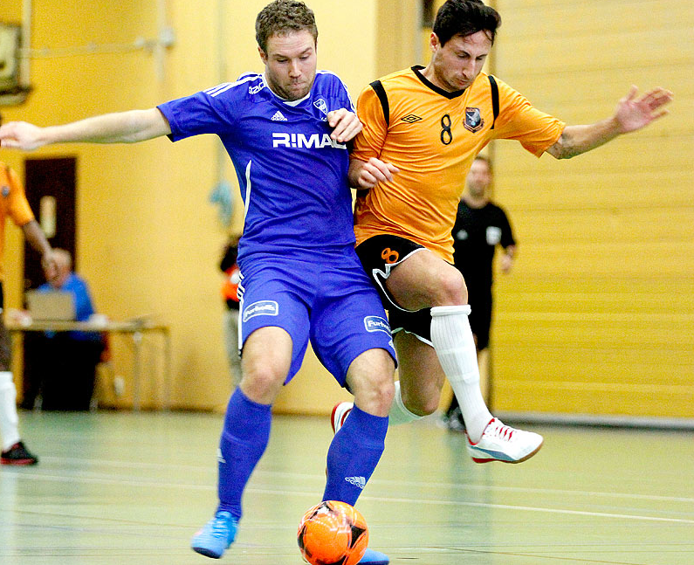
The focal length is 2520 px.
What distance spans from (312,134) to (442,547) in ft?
5.37

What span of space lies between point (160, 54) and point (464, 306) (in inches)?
862

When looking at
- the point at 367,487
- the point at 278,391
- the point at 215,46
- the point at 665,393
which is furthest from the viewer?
the point at 215,46

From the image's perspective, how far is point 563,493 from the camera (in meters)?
13.7

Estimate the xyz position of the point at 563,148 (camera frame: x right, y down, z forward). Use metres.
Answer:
(0.93, -0.58, 10.81)

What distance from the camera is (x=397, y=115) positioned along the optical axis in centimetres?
1027

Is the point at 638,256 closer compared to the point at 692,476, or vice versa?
the point at 692,476

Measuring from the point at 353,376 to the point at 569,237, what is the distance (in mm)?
17912

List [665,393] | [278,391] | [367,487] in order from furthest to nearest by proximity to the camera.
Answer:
1. [665,393]
2. [367,487]
3. [278,391]

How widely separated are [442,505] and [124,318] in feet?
67.7

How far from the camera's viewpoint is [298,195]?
919 cm

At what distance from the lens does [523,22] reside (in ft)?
89.5

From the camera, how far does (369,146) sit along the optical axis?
33.1 ft

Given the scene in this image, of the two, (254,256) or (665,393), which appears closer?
(254,256)

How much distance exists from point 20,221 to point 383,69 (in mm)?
11433

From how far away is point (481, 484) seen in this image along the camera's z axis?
47.9 ft

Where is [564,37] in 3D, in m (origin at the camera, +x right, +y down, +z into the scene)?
(2.31, -2.59, 26.78)

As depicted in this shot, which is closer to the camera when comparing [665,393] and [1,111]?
[665,393]

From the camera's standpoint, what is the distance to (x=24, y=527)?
1043 centimetres

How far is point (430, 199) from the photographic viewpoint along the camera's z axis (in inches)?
413

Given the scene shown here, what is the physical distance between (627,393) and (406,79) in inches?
610

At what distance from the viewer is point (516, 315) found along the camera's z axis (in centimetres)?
2702

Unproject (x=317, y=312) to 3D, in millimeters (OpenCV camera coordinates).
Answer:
(-107, 107, 9117)
